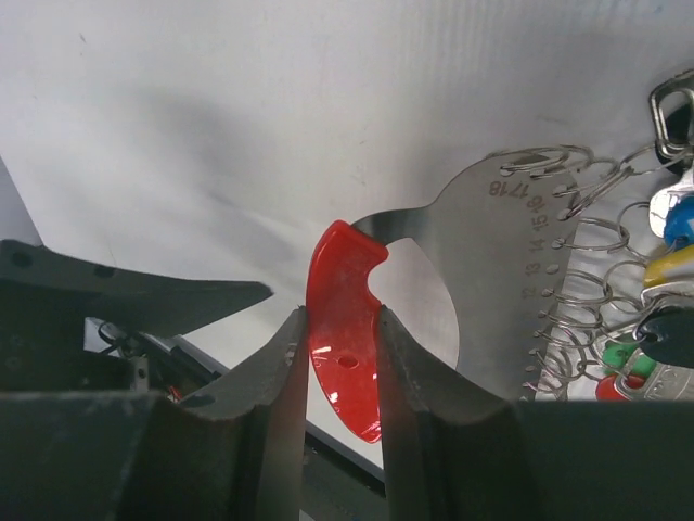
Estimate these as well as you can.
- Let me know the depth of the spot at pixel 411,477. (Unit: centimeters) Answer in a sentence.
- The range from the camera to the spot at pixel 411,477 is 6.6 cm.
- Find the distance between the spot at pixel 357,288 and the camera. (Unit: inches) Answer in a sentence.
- The spot at pixel 357,288 sits 5.5 in from the camera.
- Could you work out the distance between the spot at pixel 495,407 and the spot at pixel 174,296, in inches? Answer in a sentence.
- The distance from the spot at pixel 495,407 to the spot at pixel 174,296 is 7.2 in.
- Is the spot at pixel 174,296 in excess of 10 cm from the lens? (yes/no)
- Yes
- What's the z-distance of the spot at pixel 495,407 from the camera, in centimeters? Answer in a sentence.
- The depth of the spot at pixel 495,407 is 6.7 cm.
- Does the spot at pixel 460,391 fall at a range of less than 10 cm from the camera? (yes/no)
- Yes
